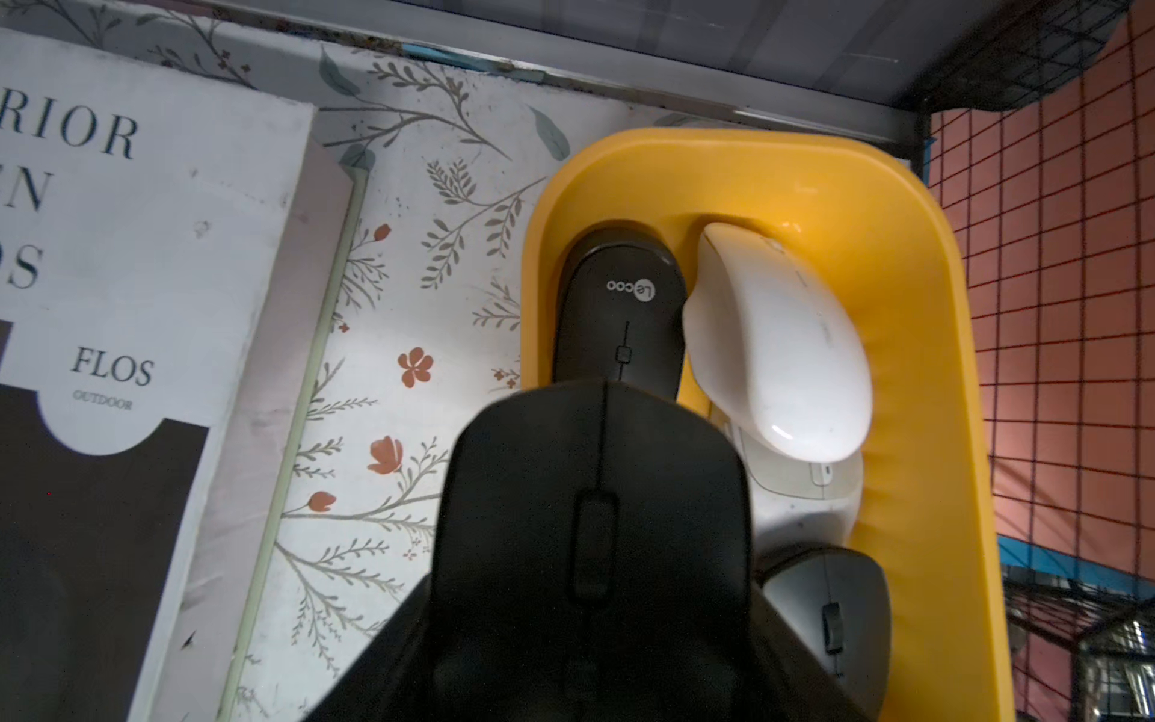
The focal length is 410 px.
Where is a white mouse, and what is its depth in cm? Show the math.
Pixel: (776, 352)
Endpoints: (711, 400), (832, 293)
Apparent size = sqrt((832 - 711)^2 + (400 - 293)^2) = 162 px
Physical size: about 6.2 cm
Distance from the camera = focal length * physical size / apparent size = 410 * 6.2 / 162 = 15.7 cm
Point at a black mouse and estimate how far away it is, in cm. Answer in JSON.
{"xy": [623, 287], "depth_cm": 16.8}
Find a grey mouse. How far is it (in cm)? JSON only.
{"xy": [824, 585], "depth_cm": 14.9}
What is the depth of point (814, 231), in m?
0.184
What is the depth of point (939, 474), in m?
0.148
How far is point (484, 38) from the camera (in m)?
0.223
